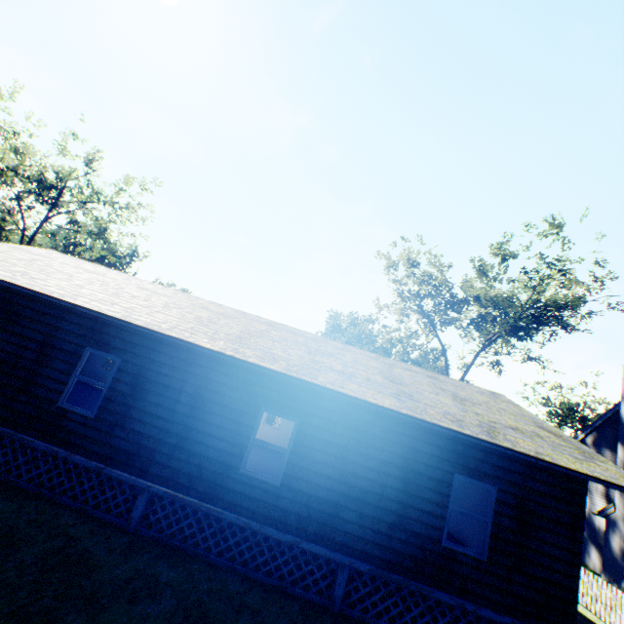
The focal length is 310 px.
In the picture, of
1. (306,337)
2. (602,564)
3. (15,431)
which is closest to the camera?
(15,431)

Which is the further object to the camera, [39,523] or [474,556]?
[474,556]

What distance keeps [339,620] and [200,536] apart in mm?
3529

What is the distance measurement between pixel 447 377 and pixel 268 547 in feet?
29.3

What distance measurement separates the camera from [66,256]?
1415cm

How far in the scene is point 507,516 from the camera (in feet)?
24.2

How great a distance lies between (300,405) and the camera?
8.02m

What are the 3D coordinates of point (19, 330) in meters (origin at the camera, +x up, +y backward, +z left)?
(-0.49, -8.52, 8.00)

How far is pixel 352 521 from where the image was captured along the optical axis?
289 inches

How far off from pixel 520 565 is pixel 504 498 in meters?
1.35

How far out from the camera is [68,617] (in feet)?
15.4

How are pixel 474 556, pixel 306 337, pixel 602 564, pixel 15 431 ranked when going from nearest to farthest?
1. pixel 474 556
2. pixel 15 431
3. pixel 306 337
4. pixel 602 564

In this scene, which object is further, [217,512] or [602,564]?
[602,564]

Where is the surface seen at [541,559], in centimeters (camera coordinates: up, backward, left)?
(-566, -715, -526)

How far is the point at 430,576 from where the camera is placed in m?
7.05

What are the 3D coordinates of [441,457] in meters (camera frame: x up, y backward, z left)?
(-3.60, -7.71, -3.19)

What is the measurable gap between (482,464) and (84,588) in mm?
8450

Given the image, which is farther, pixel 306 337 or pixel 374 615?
pixel 306 337

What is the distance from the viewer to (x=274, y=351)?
28.0ft

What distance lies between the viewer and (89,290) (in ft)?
29.8

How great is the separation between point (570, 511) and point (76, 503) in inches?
464

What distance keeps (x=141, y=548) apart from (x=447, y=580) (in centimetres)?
683

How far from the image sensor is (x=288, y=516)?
24.2ft
